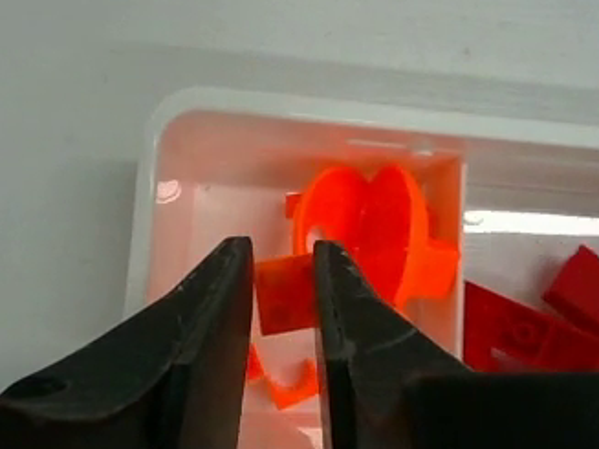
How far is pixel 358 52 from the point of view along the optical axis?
0.829 ft

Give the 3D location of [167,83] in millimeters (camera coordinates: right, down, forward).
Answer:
(-45, -49, 245)

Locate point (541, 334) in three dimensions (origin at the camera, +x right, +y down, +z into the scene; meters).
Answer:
(0.075, 0.034, 0.222)

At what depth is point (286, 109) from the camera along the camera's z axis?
18.5 cm

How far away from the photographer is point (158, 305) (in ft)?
0.348

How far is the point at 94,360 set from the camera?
0.086 m

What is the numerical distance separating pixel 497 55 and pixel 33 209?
0.171m

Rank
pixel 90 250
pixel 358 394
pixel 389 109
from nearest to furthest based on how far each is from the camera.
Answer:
pixel 358 394 → pixel 389 109 → pixel 90 250

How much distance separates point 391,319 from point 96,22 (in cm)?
18.5

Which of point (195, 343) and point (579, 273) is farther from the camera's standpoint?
point (579, 273)

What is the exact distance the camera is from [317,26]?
9.92 inches

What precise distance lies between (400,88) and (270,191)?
61mm

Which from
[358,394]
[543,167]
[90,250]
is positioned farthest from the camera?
[90,250]

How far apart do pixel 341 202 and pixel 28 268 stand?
104mm

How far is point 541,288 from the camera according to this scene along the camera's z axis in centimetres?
24.7

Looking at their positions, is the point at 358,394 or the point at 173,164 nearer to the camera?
the point at 358,394

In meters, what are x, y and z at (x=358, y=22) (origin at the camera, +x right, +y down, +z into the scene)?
(0.021, -0.073, 0.254)

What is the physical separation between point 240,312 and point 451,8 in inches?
6.44

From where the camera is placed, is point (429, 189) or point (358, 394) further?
point (429, 189)

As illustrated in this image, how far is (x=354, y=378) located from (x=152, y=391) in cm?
2.2

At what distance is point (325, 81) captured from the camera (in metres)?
0.250

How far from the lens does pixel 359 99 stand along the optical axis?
25.1 cm

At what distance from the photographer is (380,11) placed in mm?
255
